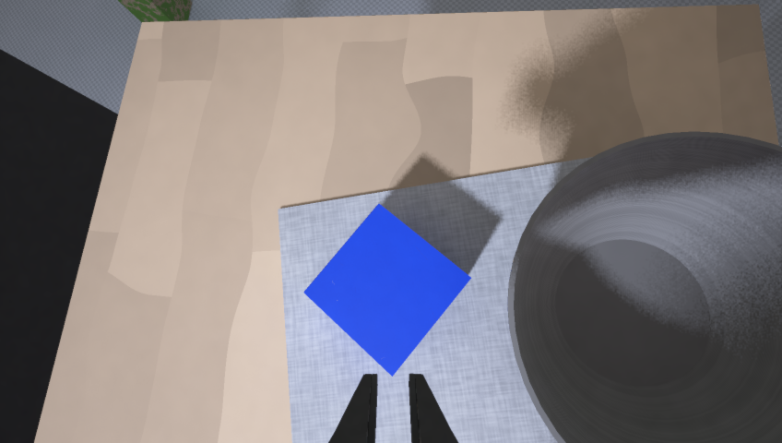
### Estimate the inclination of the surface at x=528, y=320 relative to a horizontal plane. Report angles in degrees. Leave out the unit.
55

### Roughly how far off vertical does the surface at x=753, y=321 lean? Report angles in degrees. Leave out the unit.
41

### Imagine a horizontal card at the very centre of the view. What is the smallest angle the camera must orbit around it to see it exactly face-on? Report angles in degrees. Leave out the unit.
14

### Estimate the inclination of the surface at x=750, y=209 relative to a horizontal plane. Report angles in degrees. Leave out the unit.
57

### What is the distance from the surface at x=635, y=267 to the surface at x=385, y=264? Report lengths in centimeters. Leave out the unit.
16.3

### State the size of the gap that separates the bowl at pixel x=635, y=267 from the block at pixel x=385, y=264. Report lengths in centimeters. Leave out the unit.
2.5

